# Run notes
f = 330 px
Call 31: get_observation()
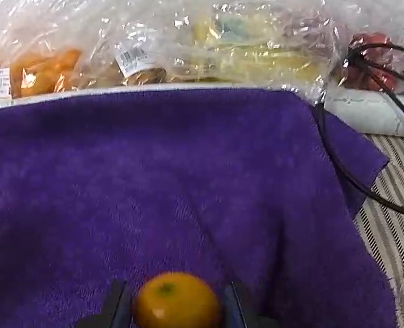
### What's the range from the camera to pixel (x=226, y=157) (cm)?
20.9 centimetres

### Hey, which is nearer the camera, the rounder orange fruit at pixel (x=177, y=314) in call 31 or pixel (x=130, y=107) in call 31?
the rounder orange fruit at pixel (x=177, y=314) in call 31

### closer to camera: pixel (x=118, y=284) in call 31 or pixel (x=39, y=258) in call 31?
pixel (x=118, y=284) in call 31

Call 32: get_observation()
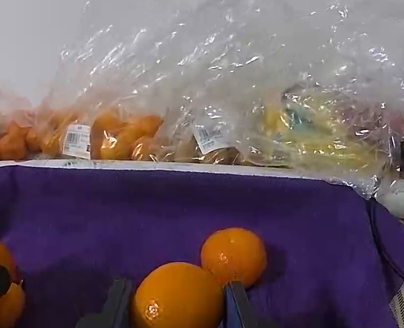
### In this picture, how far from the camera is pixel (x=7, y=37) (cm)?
41.1 centimetres

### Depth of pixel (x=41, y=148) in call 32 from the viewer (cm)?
39.7 centimetres

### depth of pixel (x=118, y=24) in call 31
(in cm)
27.8 centimetres

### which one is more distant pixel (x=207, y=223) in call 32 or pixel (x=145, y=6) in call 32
pixel (x=145, y=6) in call 32

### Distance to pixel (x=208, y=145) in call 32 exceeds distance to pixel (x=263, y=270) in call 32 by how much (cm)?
9.6 centimetres

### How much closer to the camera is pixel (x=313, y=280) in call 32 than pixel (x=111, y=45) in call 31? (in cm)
7.4 centimetres

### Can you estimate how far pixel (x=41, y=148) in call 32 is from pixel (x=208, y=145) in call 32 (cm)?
23.0 centimetres

